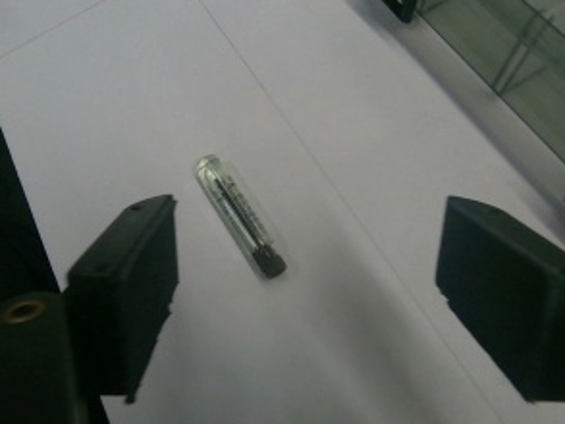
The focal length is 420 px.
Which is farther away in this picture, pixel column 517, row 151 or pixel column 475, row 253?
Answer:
pixel column 517, row 151
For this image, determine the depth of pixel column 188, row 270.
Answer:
about 0.154 m
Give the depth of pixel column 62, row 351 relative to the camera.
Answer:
about 0.058 m
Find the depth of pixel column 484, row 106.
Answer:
about 0.163 m
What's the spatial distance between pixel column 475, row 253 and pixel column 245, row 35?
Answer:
about 0.143 m
